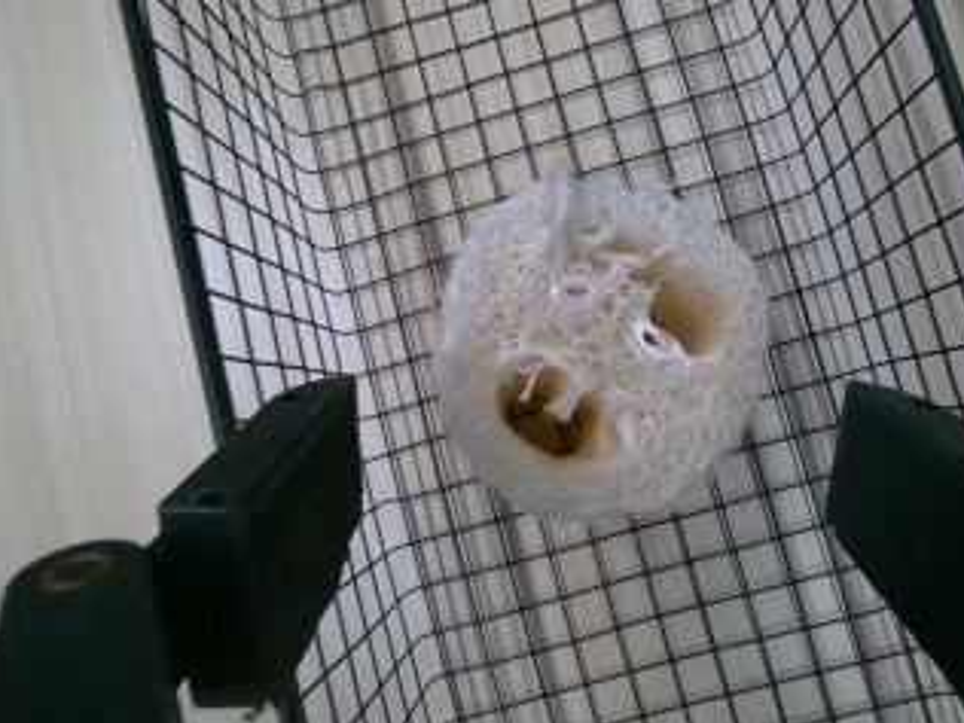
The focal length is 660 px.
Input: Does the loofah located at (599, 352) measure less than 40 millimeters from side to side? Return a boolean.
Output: False
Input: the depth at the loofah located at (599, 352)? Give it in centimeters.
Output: The depth is 11.8 centimeters.
